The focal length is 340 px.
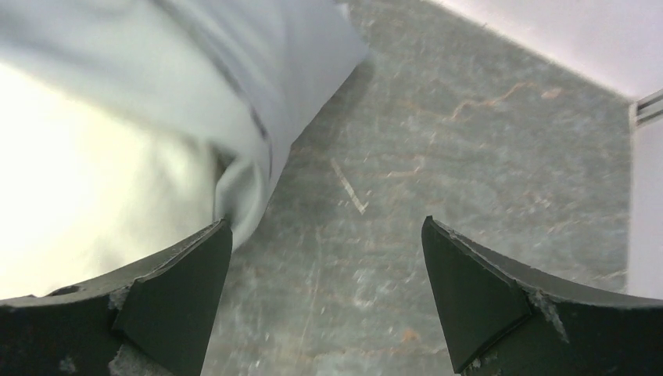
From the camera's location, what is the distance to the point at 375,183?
0.39 meters

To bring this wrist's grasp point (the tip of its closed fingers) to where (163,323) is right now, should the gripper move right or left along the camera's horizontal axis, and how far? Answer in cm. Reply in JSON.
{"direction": "left", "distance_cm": 4.2}

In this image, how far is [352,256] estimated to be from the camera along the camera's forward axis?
35.5cm

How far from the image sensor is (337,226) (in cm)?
36.1

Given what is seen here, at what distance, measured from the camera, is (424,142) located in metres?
0.41

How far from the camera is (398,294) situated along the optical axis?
354mm

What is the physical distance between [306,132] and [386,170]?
102 millimetres

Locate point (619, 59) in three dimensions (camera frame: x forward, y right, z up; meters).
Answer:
(0.489, 0.423, 0.188)

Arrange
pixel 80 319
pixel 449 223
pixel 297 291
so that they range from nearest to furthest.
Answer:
pixel 80 319
pixel 297 291
pixel 449 223

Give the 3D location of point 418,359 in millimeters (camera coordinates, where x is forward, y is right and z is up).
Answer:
(340, 90, -172)

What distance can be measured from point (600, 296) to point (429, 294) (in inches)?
12.27

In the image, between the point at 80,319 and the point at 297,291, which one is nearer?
the point at 80,319

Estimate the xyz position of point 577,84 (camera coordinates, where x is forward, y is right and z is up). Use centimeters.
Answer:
(49.9, 36.9, 15.6)

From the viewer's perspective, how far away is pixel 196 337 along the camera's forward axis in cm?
11.0

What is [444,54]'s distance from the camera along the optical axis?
0.46 m

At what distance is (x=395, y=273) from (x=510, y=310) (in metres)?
0.29

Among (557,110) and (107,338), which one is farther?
(557,110)

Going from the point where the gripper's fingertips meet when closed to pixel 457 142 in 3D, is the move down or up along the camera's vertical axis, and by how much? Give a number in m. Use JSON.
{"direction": "up", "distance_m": 0.075}

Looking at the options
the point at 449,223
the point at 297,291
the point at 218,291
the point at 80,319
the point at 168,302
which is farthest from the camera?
the point at 449,223

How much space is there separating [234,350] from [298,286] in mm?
81

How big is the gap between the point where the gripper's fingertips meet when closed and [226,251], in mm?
43

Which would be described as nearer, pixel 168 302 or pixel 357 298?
pixel 168 302

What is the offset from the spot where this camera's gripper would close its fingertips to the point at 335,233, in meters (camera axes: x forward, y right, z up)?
(0.209, 0.007, -0.030)

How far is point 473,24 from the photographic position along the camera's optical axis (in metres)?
0.49

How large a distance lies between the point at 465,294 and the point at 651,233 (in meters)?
0.51

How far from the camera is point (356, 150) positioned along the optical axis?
0.39 meters
